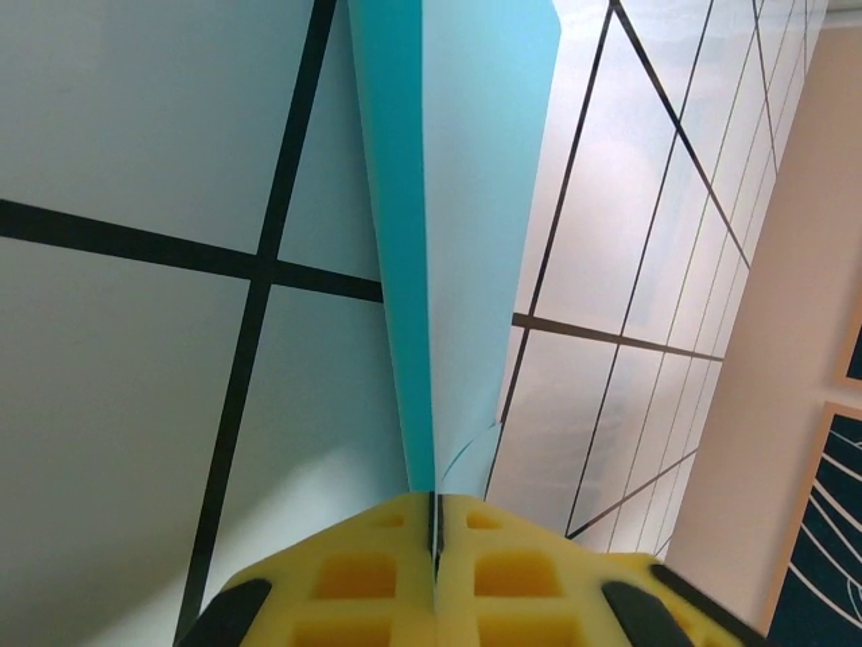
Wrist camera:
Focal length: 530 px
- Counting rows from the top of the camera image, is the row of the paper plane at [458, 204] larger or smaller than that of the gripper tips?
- smaller
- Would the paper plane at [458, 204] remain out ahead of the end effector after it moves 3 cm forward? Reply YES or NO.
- YES
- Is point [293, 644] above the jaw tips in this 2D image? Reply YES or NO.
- NO
